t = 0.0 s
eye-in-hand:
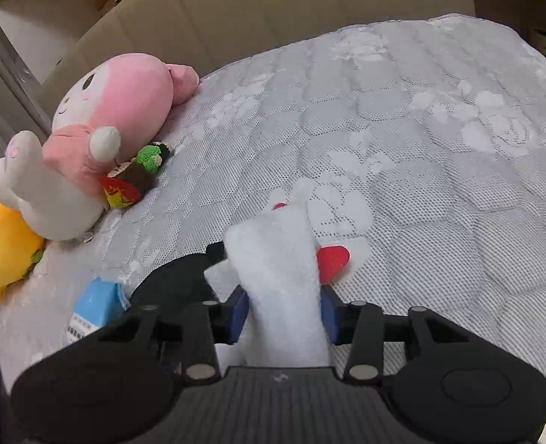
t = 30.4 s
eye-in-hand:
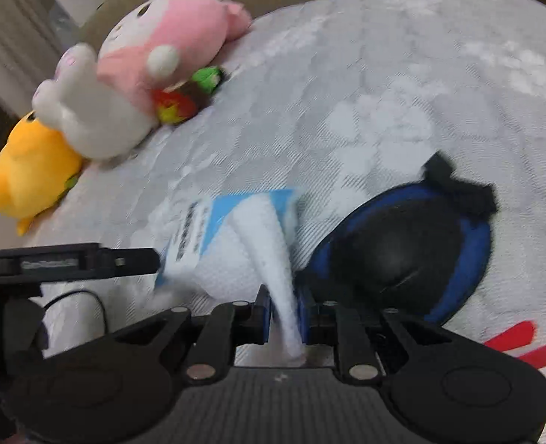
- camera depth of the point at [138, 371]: 2.1 inches
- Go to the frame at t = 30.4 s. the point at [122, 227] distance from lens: 12.6 inches
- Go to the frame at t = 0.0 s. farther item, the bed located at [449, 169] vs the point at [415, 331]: The bed located at [449, 169]
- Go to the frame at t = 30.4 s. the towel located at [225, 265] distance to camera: 6.2 inches
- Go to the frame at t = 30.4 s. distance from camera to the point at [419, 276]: 5.4 inches
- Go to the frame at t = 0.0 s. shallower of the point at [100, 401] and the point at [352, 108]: The point at [100, 401]
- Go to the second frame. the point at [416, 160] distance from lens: 7.7 inches
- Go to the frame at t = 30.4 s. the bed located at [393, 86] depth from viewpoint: 9.8 inches
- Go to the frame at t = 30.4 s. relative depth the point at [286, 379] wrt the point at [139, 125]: -13.0 inches
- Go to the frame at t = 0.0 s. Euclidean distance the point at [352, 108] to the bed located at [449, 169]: 5.9 inches
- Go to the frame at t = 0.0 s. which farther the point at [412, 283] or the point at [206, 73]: The point at [206, 73]
